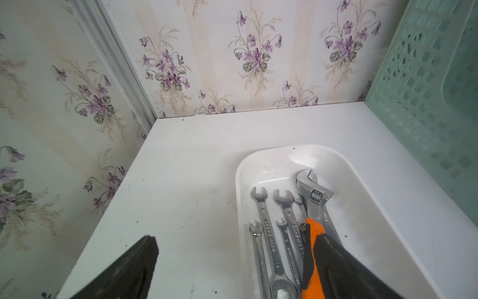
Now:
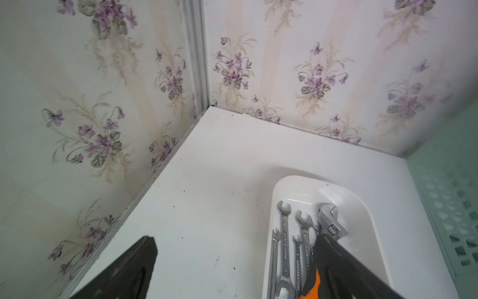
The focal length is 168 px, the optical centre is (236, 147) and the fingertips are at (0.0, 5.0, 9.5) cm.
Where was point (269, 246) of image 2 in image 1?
[247, 246]
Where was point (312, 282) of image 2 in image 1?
[310, 268]
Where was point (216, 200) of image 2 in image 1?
[179, 217]
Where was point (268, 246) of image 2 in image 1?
[242, 248]
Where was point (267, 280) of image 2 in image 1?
[258, 289]
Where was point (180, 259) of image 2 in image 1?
out of view
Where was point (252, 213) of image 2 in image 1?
[224, 214]
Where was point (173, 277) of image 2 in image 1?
out of view
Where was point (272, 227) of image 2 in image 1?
[247, 222]
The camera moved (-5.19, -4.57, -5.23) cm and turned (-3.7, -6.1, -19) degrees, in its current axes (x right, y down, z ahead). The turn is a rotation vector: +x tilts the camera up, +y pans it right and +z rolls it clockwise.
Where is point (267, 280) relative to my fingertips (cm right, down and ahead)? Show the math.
In image 1: (258, 289)
Lens distortion: small
Without the rotation = (258, 289) rotated by (3.7, 6.1, 19) degrees = (231, 274)
Disparity in x = 231 - 267 = -36 px
Pixels from centre = 231 - 236 = -5 px
Depth = (focal length · move right - pixels from centre · move ahead) / disparity = (168 · (-5.19) - (-5) · (-5.23)) / (-36) = (-871.92 - 26.15) / (-36) = -898.07 / (-36) = 24.9 cm
Right of the camera ≈ 4.6 cm
Down from the camera ≈ 18.6 cm
From the fingertips = (right, down, depth) - fingertips = (4.6, 18.6, 24.9) - (0.0, 5.0, 9.5) = (4.6, 13.6, 15.4) cm
Would closing now pinch that exact spot? no
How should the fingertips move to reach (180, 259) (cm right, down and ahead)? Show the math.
In image 1: out of view, so can't triangulate
Depth by eye ≈ 28.5 cm
Right of the camera ≈ -9.6 cm
Down from the camera ≈ 17.8 cm
From the fingertips = (right, down, depth) - fingertips = (-9.6, 17.8, 28.5) - (0.0, 5.0, 9.5) = (-9.6, 12.8, 19.0) cm
Would closing now pinch that exact spot? no
